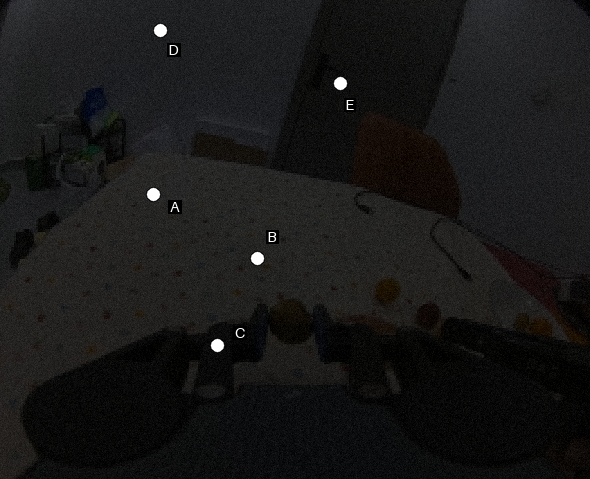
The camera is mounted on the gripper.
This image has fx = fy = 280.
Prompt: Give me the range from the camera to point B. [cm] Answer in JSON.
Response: {"estimate_cm": 26.7}

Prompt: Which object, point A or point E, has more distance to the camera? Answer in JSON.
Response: {"estimate": "point E"}

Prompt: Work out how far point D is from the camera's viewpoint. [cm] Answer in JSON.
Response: {"estimate_cm": 109.0}

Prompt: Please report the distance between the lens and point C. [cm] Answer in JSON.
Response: {"estimate_cm": 8.4}

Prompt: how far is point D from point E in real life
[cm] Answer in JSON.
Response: {"estimate_cm": 113.7}

